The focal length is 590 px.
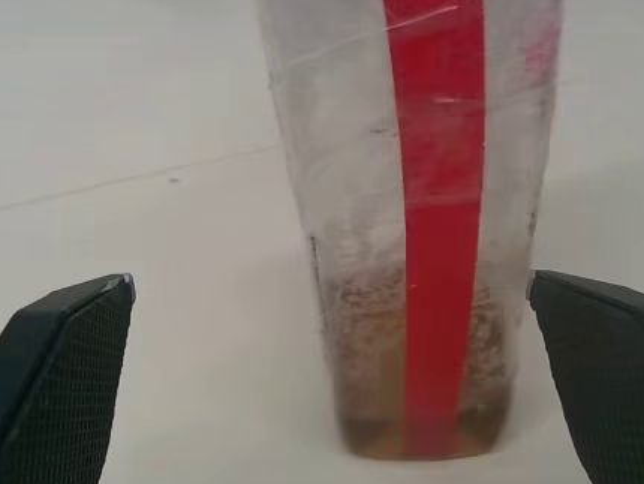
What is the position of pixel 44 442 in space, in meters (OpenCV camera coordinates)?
(-0.031, 0.022, 0.064)

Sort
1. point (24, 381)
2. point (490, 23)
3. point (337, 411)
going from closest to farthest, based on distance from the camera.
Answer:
point (24, 381)
point (490, 23)
point (337, 411)

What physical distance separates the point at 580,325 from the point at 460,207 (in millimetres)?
28

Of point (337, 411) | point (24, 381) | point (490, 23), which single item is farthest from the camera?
point (337, 411)

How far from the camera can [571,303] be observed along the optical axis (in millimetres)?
91

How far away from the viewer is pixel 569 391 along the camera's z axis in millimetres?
93

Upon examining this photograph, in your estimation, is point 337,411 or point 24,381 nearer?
point 24,381

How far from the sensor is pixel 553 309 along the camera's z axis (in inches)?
3.83

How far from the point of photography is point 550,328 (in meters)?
0.098

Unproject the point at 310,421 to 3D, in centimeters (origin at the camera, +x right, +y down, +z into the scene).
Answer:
(-0.3, 4.9, 16.4)

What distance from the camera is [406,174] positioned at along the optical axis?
0.339 ft

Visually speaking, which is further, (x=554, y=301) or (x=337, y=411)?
(x=337, y=411)

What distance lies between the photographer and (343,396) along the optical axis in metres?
0.154

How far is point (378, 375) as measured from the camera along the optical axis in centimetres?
13.9

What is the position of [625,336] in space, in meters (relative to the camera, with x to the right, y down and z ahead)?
(0.039, 0.012, 0.078)

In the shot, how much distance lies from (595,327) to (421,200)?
3.5cm

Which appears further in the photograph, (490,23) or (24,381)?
(490,23)

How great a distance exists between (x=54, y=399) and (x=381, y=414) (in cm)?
9.4

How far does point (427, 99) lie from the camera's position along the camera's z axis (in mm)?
95

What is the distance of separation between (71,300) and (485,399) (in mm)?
102

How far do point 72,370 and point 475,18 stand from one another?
0.073 meters

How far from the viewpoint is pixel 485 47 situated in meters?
0.089

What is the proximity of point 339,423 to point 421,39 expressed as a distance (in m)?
0.107
